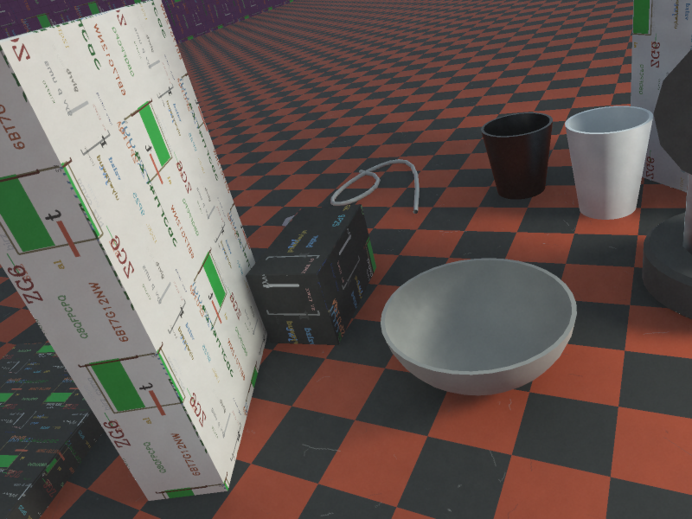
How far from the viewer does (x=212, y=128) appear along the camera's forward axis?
4.109 ft

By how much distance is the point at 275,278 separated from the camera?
44.3cm

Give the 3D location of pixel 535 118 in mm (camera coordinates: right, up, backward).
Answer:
(213, 157, -615)

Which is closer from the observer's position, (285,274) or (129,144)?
(129,144)

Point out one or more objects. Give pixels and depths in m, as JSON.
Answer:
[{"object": "cup", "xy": [608, 158], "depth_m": 0.498}, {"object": "bowl", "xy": [479, 324], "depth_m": 0.436}]

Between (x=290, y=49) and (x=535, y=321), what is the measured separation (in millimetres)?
1897

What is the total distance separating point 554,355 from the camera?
338mm

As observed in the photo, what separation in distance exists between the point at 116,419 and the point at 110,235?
12.0 cm

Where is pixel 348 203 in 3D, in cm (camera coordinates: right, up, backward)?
(0.3, 7.2, -70.7)

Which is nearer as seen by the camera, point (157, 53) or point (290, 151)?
point (157, 53)

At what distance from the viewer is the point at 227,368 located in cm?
39.4

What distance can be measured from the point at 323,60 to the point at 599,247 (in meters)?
1.367

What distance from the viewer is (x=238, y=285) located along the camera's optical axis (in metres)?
0.446

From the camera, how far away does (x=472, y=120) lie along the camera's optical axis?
2.901 feet

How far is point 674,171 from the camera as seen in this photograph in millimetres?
550

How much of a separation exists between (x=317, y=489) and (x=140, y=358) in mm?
136

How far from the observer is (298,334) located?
46.9cm

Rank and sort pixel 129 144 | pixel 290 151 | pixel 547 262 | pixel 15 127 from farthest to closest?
pixel 290 151 → pixel 547 262 → pixel 129 144 → pixel 15 127
